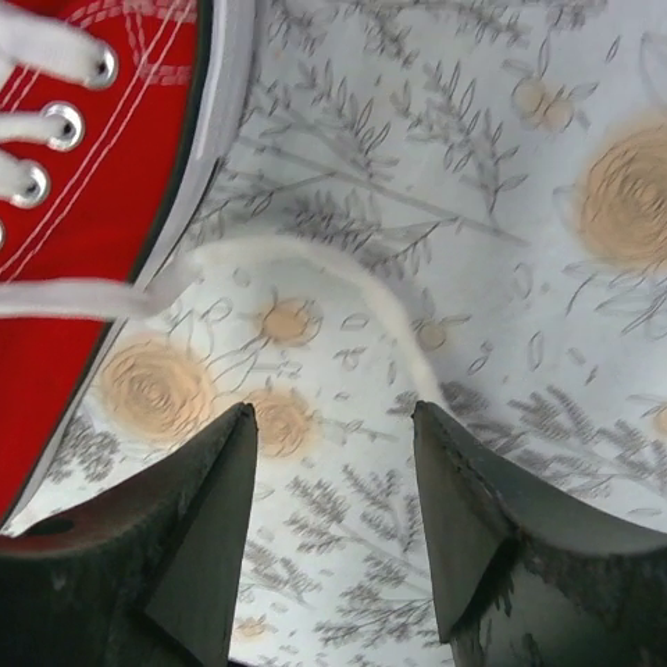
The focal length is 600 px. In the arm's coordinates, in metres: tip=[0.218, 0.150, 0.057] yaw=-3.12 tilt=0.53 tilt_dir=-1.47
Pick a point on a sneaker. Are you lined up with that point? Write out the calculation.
Sneaker: at (34, 117)
Spot straight below the gripper: (343, 338)
Error right in the picture ≈ -0.067 m
Error up in the picture ≈ 0.070 m
Picture right, in the arm's axes = (cos(yaw), sin(yaw)) = (cos(-3.12), sin(-3.12)) = (-1.000, -0.022)
Picture up, in the arm's axes = (-sin(yaw), cos(yaw)) = (0.022, -1.000)
Move = error right × picture right + error up × picture up = -0.067 × (-1.000, -0.022) + 0.070 × (0.022, -1.000) = (0.069, -0.069) m
Goal = tip + move = (0.218, 0.150) + (0.069, -0.069) = (0.287, 0.081) m
Distance to move = √(0.069² + (-0.069)²) = 0.098 m
Lined up (within 0.02 m)? 0.098 ≥ 0.02, so no
